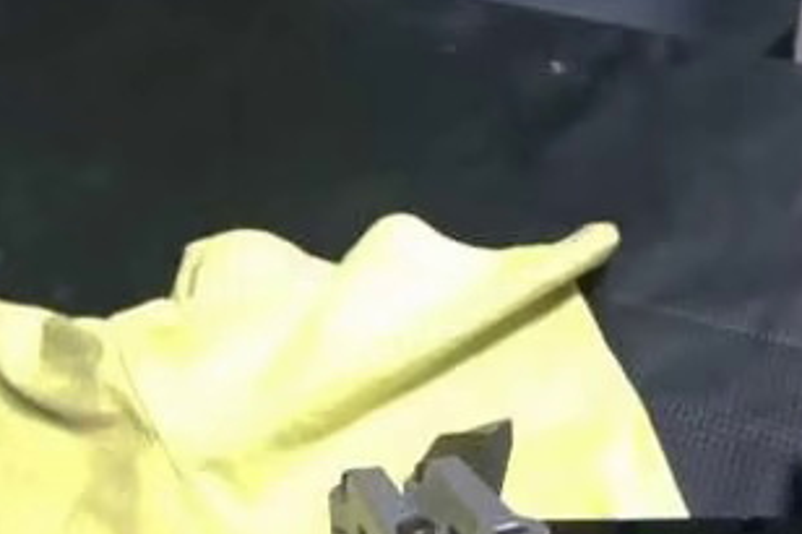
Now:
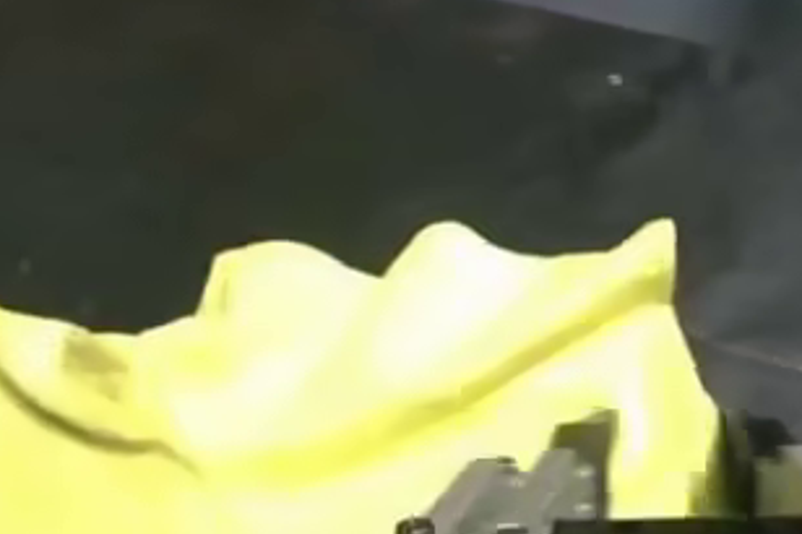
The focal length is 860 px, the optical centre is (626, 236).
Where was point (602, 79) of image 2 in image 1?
[545, 66]
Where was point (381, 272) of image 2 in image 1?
[339, 259]
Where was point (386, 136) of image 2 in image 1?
[341, 125]
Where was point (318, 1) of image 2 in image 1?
out of view
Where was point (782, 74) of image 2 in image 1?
[714, 57]
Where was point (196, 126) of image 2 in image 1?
[159, 120]
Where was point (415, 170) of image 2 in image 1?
[369, 156]
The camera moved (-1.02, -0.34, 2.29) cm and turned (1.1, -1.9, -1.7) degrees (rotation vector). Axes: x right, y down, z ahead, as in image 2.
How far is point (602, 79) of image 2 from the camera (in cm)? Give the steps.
Same point in image 1: (545, 66)
Lens distortion: small
Corrected for the turn = (545, 66) rotated by (-1.1, 1.9, 1.7) degrees = (579, 82)
Shift in x = 579 - 602 = -23 px
Pixels from centre = 579 - 626 = -47 px
Depth = (focal length · move right - pixels from centre · move ahead) / shift = (860 · (-1.02) - (-47) · 2.29) / (-23) = (-877.2 - (-107.63)) / (-23) = -769.57 / (-23) = 33.5 cm
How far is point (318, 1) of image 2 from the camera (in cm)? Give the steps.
Same point in image 1: out of view, so can't triangulate
Depth by eye ≈ 39.2 cm
